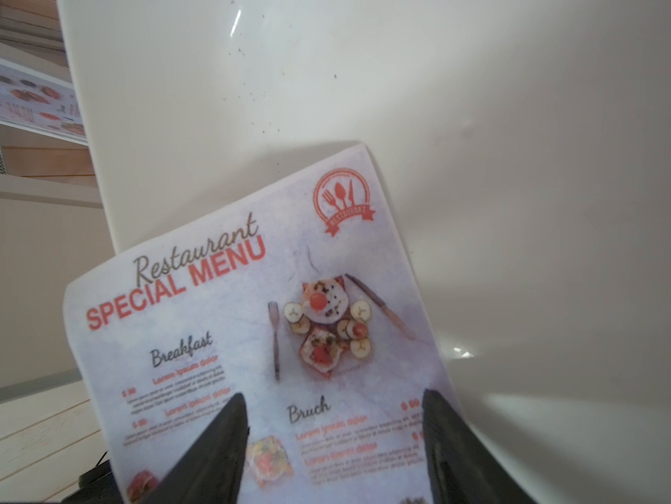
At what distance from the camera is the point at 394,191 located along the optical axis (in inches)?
3.80

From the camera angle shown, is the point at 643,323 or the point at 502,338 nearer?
the point at 643,323

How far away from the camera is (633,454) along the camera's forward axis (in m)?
0.066

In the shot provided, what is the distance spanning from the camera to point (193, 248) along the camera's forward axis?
110mm

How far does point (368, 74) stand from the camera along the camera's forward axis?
9.3 cm

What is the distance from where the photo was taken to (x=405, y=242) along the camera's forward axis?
9.7 centimetres

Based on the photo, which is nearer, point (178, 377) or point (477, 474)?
point (477, 474)

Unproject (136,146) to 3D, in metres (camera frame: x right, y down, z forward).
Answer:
(-0.086, -0.042, 0.122)

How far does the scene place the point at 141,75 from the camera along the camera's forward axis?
0.395ft

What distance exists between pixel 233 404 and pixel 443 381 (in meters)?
0.067

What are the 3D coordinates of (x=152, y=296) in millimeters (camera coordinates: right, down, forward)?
(-73, 16, 113)

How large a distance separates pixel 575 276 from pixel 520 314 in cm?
1.6

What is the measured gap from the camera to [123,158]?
0.394 ft

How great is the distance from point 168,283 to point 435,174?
105 mm

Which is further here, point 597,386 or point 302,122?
point 302,122

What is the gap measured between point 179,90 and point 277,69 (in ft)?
0.153

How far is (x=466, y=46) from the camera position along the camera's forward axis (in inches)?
2.84

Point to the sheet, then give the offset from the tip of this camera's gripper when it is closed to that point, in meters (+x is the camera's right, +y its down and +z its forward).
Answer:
[256,332], offset (-0.031, -0.022, 0.009)
